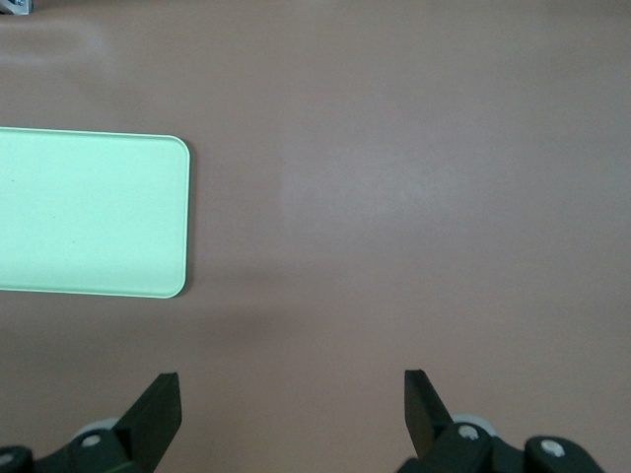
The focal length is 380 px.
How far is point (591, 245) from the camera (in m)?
0.629
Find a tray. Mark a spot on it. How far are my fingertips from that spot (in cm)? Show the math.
Where the fingertips would meet: at (292, 376), depth ≈ 16.4 cm
Tray: at (95, 202), depth ≈ 62.3 cm
Forward = object depth − fingertip depth = 62.3 − 16.4 = 45.9 cm
Right of the fingertips ≈ -35.6 cm
Down from the fingertips ≈ -11.8 cm
Straight-line distance = √(forward² + right² + down²) = √(45.9² + (-35.6)² + (-11.8)²) = 59.3 cm
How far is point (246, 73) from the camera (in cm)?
61.7
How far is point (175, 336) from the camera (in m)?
0.637
